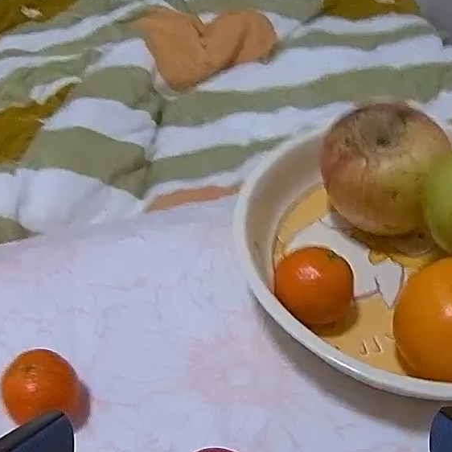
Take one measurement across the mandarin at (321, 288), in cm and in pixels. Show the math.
Physical span ≈ 3.6 cm
Opposite edges: (272, 292), (353, 287)
Apparent span = √((353 - 272)² + (292 - 287)²) = 81 px
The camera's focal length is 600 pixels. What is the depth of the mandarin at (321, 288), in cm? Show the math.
Distance from the camera = focal length × physical span / apparent span = 600 × 3.6 / 81 = 26.7 cm
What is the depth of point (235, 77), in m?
0.823
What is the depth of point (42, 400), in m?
0.236
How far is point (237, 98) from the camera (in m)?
0.789
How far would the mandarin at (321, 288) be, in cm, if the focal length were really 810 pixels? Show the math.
Distance from the camera = focal length × physical span / apparent span = 810 × 3.6 / 81 = 36.0 cm
